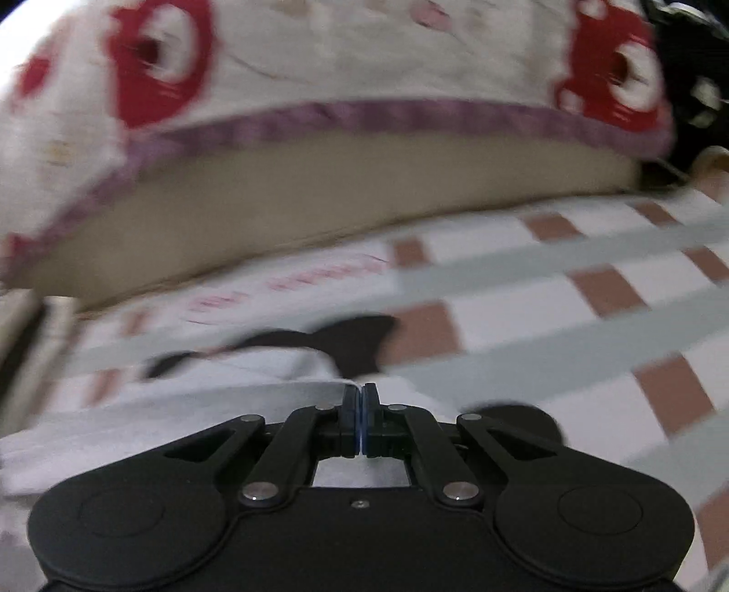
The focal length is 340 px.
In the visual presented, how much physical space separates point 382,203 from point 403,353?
0.239 m

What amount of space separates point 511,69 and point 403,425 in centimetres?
42.0

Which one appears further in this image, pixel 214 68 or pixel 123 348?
pixel 123 348

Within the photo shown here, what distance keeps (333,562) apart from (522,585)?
0.093 ft

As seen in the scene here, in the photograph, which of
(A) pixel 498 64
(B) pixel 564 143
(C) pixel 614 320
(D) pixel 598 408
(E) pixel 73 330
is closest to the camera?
(D) pixel 598 408

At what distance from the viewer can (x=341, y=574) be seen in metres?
0.039

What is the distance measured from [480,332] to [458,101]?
10.64 inches

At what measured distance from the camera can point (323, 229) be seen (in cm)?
46.5

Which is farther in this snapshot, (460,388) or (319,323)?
(319,323)

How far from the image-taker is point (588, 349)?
23.7cm

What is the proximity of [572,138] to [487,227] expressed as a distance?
19.1 centimetres

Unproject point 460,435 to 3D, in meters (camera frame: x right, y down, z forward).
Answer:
(0.028, 0.032, 0.087)

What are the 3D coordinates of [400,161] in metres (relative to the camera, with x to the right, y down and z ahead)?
(0.055, -0.199, 0.400)

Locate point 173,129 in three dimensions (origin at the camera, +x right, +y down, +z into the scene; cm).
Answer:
(-22.6, -23.2, 32.8)

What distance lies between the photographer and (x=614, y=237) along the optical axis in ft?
1.080

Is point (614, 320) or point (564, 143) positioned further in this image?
point (564, 143)

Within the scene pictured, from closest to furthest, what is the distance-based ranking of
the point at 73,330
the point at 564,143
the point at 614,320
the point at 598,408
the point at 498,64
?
the point at 598,408
the point at 614,320
the point at 498,64
the point at 564,143
the point at 73,330

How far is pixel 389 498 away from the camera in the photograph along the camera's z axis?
56mm

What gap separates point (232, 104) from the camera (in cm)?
33.7

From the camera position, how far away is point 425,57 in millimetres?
298

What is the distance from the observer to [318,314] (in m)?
0.357

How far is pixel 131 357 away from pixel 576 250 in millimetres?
578

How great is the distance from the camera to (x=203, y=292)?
0.455m
